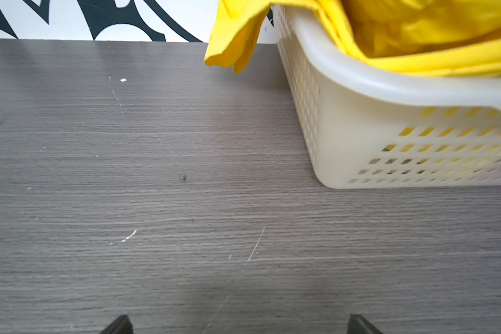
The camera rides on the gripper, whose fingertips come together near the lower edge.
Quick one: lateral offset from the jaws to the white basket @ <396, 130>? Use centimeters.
8.2 centimeters to the right, approximately.
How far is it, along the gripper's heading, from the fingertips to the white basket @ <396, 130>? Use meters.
About 0.055 meters.
